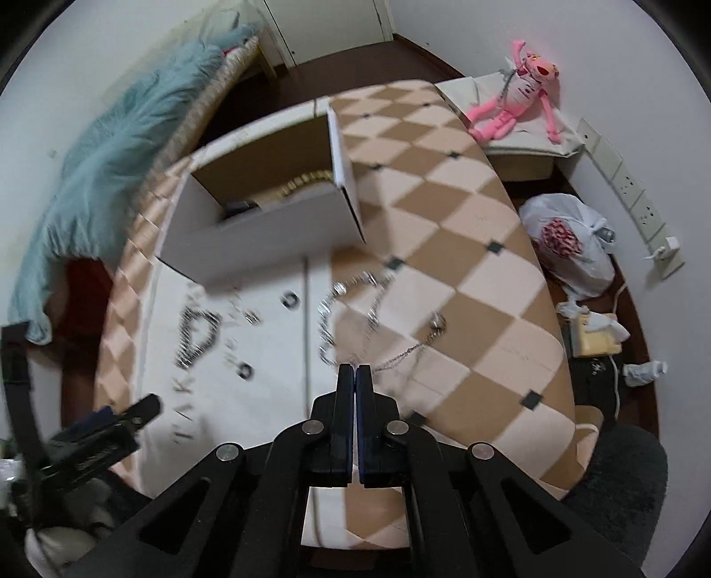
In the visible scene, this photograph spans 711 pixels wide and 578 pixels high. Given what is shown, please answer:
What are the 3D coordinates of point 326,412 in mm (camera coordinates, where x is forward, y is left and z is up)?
(92, 10, -39)

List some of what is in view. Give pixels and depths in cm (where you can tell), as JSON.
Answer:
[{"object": "white plastic bag", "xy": [568, 245], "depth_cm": 44.1}, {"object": "thin silver chain", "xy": [410, 349]}, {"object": "pink plush toy", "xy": [520, 102], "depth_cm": 51.4}, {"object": "open white box", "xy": [262, 235], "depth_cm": 20.4}, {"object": "beaded chain", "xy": [324, 308]}]

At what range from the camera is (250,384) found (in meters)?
0.209

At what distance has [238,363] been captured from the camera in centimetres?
21.9

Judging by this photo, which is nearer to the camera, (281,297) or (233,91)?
(281,297)

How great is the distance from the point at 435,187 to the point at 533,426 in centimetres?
21.8

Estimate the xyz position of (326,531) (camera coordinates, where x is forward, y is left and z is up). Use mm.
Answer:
(151, 20, -170)

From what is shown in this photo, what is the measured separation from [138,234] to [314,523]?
499 mm

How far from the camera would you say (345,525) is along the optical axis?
15.0 centimetres

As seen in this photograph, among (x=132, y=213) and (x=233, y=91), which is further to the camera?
(x=233, y=91)

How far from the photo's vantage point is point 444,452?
0.229 feet

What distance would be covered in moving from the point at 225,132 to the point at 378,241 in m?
1.720

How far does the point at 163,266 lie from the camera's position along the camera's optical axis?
302 mm

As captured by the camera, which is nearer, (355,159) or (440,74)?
(355,159)

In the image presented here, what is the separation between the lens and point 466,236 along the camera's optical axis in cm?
20.9

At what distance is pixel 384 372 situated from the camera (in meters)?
0.188

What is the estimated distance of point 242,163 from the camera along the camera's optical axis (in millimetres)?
257

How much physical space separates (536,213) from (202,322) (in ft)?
2.403
